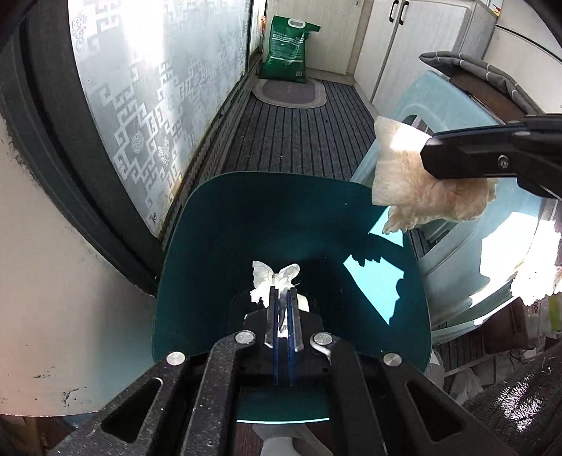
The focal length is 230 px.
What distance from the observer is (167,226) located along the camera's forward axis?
0.354 m

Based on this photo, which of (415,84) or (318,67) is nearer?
(415,84)

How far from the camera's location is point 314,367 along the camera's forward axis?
6.8 cm

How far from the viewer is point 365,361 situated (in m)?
0.068

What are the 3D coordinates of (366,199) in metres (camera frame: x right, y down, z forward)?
(0.097, -0.033, 0.242)

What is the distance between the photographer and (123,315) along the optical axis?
0.536 ft

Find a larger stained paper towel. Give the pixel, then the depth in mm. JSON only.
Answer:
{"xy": [424, 192], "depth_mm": 83}

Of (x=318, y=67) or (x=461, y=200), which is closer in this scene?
(x=461, y=200)

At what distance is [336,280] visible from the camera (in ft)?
1.169

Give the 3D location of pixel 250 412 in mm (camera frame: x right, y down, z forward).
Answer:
(-21, 122, 111)

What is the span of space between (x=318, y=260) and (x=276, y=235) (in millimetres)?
93

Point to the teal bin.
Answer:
[218, 250]

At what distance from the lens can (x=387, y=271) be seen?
0.757 ft

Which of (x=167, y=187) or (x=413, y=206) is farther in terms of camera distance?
(x=167, y=187)

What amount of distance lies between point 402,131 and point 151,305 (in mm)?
285

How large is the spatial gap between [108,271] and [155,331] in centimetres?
7.3

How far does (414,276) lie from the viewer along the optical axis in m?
0.184

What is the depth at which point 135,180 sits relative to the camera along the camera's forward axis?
24.3 cm

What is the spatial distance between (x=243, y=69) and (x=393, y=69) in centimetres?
62.6
